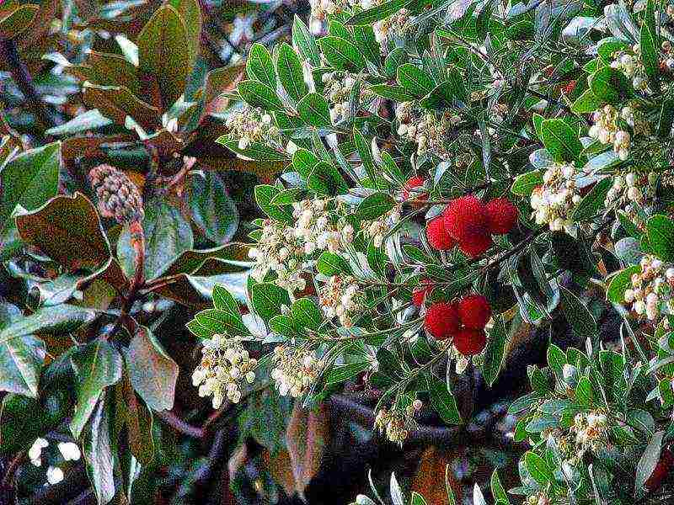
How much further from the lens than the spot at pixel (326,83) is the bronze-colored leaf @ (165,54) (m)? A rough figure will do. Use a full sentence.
Seen from the camera, the bronze-colored leaf @ (165,54) lies further off than the spot at pixel (326,83) by about 0.4m.

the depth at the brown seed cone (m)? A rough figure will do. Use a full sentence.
The z-distance from the camera to the brown seed cone is 1.3m.

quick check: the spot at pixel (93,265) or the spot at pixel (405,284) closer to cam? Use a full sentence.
Comparing the spot at pixel (93,265) with the spot at pixel (405,284), the nearer to the camera is the spot at pixel (405,284).

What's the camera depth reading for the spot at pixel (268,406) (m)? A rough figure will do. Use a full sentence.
The picture puts the spot at pixel (268,406) at a depth of 1.4m.

